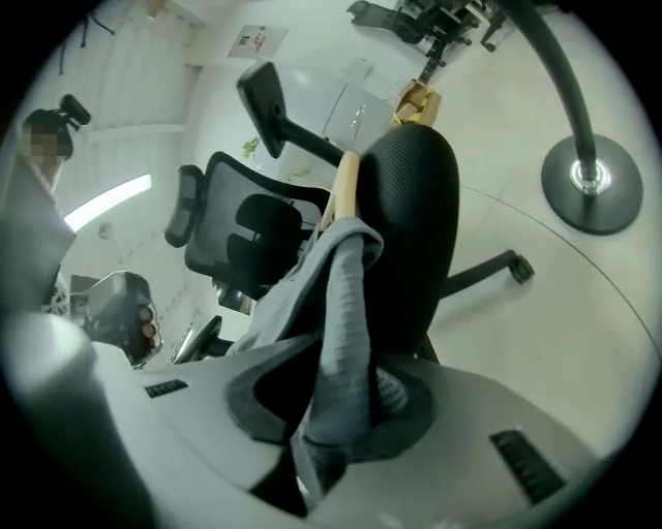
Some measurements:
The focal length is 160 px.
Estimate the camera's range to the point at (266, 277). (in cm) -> 61.4 centimeters
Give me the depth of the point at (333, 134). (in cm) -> 110.1 centimeters
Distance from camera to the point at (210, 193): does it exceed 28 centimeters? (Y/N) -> Y
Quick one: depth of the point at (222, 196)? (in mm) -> 519 millimeters
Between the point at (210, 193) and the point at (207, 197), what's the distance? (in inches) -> 0.9 inches
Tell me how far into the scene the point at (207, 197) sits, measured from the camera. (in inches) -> 20.4 inches
